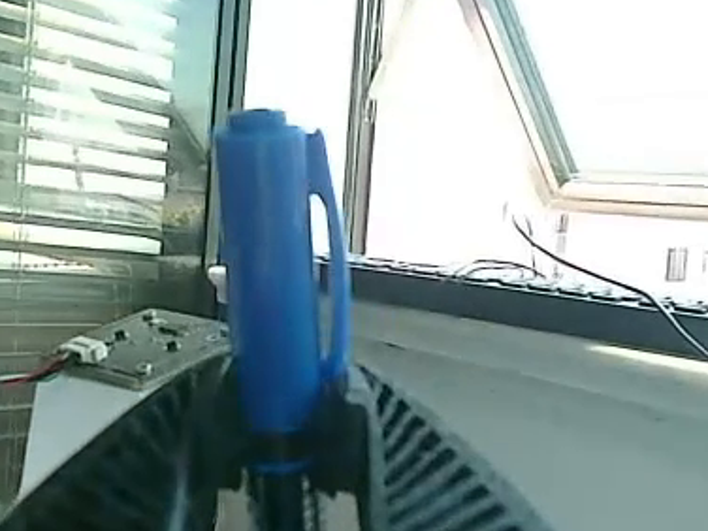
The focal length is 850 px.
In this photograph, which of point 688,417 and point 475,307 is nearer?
point 688,417

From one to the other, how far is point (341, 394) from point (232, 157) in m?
0.04

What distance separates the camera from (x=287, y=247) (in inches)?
4.57

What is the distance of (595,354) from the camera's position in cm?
49.4

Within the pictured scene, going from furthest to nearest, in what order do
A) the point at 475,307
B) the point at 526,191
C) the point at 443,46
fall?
the point at 526,191, the point at 443,46, the point at 475,307

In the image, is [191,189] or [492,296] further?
[191,189]

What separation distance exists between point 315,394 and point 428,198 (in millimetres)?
895

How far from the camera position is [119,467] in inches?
3.97

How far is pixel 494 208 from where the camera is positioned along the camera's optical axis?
108.9 cm

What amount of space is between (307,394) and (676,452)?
429 mm

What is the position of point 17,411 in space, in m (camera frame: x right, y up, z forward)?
(-0.279, -0.121, 0.708)

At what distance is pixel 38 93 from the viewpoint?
70.4 cm

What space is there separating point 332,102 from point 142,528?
83.4cm

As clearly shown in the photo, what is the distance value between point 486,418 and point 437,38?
1.829 ft

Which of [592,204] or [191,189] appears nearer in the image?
[191,189]

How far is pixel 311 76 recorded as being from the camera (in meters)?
0.88

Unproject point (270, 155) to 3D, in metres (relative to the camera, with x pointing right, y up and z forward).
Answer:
(-0.011, 0.015, 0.113)

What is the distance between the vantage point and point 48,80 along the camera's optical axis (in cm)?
70.8

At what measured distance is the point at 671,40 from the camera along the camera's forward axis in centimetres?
92.2

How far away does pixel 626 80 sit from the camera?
0.99m

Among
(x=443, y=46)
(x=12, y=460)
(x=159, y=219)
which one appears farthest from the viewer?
(x=443, y=46)

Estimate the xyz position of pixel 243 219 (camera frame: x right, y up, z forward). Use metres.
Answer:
(-0.015, 0.006, 0.115)

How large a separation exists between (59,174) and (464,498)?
0.69m
